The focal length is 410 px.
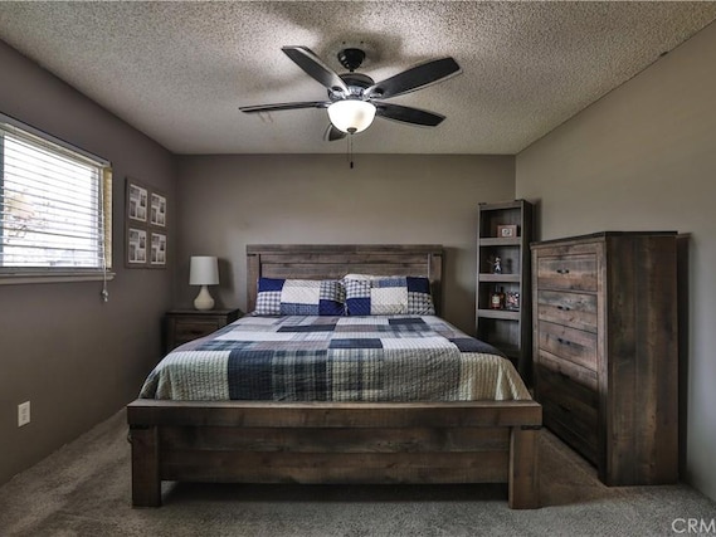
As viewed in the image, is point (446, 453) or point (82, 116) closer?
point (446, 453)

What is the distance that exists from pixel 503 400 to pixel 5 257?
259 cm

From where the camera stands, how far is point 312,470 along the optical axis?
6.14ft

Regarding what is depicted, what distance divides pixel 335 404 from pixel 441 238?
2594 millimetres

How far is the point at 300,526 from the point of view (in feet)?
5.74

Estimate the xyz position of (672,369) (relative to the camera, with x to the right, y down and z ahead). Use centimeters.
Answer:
(159, 51, 209)

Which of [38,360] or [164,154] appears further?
[164,154]

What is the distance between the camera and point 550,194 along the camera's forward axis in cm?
348

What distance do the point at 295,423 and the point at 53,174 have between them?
6.85ft

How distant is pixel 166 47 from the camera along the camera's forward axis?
6.85 ft

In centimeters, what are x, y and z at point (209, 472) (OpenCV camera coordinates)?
(-69, 94, 186)

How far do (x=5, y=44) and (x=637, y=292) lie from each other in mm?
3459

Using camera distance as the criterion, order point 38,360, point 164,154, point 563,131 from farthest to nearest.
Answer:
point 164,154 > point 563,131 > point 38,360

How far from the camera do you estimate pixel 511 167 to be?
13.5 feet

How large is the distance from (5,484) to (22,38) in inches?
88.5

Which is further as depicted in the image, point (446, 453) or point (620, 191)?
point (620, 191)

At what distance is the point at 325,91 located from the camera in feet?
8.59

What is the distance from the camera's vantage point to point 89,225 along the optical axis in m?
2.74

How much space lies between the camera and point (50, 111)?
2.36 metres

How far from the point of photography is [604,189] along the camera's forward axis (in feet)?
9.01

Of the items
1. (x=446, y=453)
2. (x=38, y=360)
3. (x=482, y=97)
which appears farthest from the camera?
(x=482, y=97)

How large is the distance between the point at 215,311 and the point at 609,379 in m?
3.09

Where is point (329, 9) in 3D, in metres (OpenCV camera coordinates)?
(-0.13, -1.15, 1.79)
